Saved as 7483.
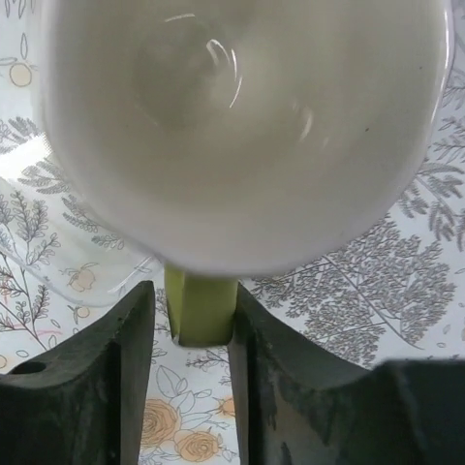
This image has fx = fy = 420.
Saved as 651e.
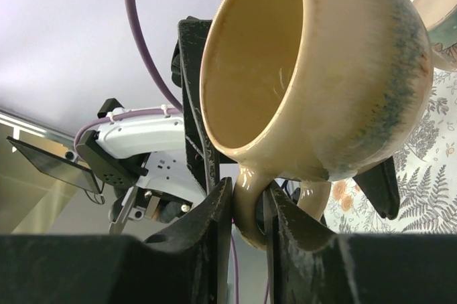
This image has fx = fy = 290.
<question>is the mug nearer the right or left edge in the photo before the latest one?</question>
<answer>Left.</answer>
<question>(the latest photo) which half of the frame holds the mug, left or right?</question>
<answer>Right.</answer>
